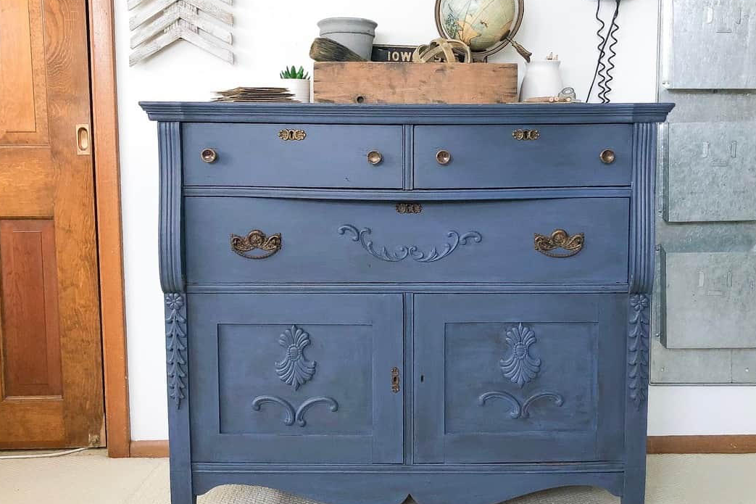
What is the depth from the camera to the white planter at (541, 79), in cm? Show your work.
Opposite edges: (540, 58), (540, 100)
Actual size across the line of sight ≈ 12.0 cm
Apparent size = 100 − 58 = 42 px
Focal length ≈ 670 px
Distance = focal length × actual size / apparent size = 670 × 12.0 / 42 = 191.4 cm
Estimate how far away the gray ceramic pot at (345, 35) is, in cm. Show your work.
Opposite edges: (318, 36), (375, 36)
Actual size across the line of sight ≈ 16.6 cm
Apparent size = 375 − 318 = 57 px
Distance = focal length × actual size / apparent size = 670 × 16.6 / 57 = 195.1 cm
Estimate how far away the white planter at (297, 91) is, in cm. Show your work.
Opposite edges: (281, 82), (311, 82)
Actual size across the line of sight ≈ 8.8 cm
Apparent size = 311 − 281 = 30 px
Distance = focal length × actual size / apparent size = 670 × 8.8 / 30 = 196.5 cm
